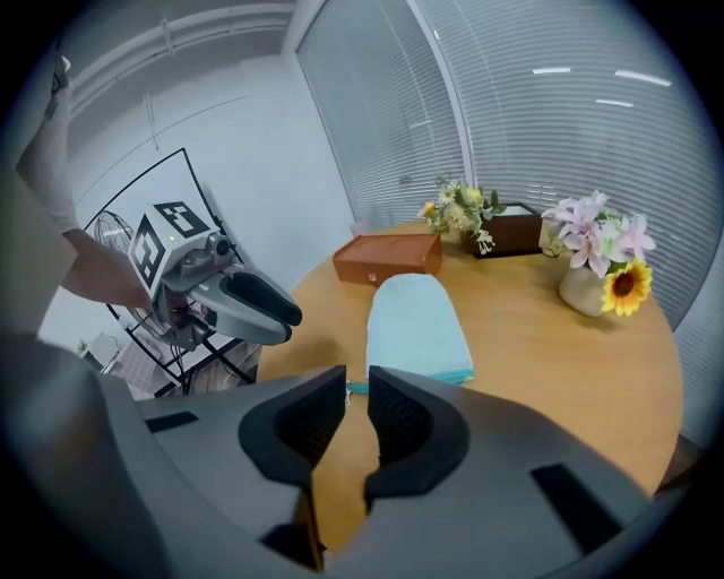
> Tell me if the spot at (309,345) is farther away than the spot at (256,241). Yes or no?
no
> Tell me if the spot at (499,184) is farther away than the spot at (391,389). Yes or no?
yes
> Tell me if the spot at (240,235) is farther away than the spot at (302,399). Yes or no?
yes
